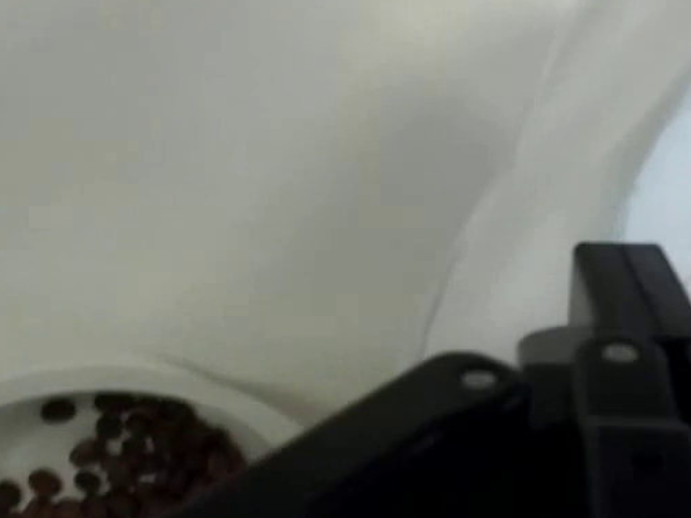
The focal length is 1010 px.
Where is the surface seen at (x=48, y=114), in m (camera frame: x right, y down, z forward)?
(-0.081, -0.040, 0.285)

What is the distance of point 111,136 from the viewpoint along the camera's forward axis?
11.47 inches

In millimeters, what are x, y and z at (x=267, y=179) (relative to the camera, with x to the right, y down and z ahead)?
(-23, -24, 306)

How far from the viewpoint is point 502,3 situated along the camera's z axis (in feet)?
0.96

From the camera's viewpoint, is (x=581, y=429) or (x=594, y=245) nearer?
(x=581, y=429)

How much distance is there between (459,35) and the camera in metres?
0.29

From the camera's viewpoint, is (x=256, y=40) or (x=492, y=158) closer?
(x=256, y=40)

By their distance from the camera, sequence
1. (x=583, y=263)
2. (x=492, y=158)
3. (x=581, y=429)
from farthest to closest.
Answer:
1. (x=492, y=158)
2. (x=583, y=263)
3. (x=581, y=429)

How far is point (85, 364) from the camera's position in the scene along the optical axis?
32.4 centimetres

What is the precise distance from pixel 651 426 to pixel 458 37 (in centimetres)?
21.1

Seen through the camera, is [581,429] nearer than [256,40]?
Yes

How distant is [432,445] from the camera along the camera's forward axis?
0.356 ft

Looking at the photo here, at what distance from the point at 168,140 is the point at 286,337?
0.08m

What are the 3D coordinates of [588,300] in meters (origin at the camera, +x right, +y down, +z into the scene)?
(0.036, 0.006, 0.147)

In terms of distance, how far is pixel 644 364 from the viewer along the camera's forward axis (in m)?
0.12

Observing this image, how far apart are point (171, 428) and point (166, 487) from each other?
0.02 metres

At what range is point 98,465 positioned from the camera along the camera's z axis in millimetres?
335

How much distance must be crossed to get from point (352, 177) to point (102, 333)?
0.297 feet

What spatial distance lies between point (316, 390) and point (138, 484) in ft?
0.21

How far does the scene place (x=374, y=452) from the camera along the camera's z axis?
107 mm

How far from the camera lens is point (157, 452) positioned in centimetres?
33.3

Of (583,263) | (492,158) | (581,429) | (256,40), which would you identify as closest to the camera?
(581,429)

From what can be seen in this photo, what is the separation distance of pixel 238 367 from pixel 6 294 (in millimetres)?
74
